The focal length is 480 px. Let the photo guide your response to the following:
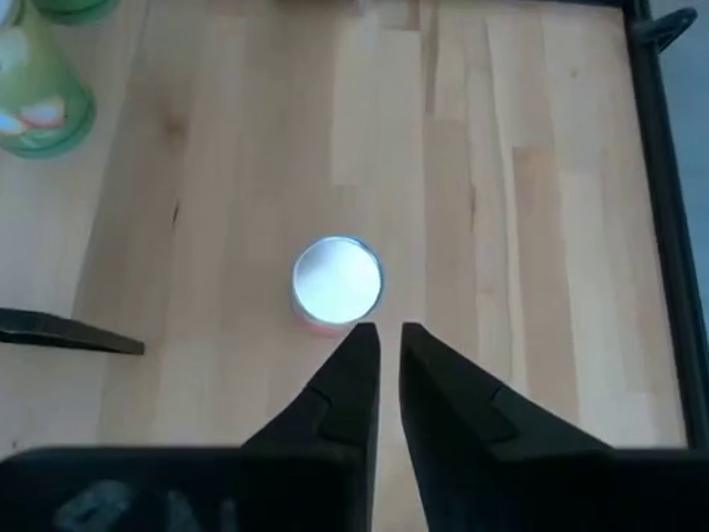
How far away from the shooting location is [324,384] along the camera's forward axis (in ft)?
0.235

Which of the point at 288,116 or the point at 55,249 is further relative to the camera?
the point at 288,116

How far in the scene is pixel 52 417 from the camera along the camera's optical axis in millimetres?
388

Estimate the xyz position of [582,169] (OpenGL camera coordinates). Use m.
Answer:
(0.239, 0.102, -0.512)

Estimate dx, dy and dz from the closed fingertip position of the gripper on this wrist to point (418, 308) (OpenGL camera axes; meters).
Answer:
(0.054, -0.021, -0.343)

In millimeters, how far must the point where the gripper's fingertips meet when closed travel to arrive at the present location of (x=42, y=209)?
269

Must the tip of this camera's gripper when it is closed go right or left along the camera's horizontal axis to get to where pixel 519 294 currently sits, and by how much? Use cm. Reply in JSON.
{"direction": "right", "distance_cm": 15.3}

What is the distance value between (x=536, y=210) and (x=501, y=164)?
5.9 centimetres

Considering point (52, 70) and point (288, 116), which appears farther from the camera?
point (288, 116)

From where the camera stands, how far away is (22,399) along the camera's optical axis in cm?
38.9

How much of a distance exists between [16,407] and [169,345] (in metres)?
0.133

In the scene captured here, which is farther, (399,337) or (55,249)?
(55,249)

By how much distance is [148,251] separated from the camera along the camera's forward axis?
0.433 meters

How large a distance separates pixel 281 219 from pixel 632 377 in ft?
1.196

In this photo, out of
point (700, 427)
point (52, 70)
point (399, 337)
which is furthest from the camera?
point (700, 427)

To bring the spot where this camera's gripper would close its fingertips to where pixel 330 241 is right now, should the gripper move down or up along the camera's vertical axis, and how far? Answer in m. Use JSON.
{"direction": "up", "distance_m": 0.036}

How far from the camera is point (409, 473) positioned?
80 mm

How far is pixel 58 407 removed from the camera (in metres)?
0.391

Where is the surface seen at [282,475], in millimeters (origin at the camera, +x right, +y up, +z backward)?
(-5, -15, -34)

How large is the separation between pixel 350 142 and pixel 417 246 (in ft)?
0.410

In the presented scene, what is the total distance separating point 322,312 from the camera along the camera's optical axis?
13.67 inches

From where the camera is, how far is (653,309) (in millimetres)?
481

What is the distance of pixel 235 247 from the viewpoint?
0.444 metres

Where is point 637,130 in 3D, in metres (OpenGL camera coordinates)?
(0.307, 0.147, -0.532)

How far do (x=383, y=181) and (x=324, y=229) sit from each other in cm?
7.9

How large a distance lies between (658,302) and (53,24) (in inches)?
22.41

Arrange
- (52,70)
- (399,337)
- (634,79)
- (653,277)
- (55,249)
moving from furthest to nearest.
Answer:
(634,79) → (653,277) → (55,249) → (52,70) → (399,337)
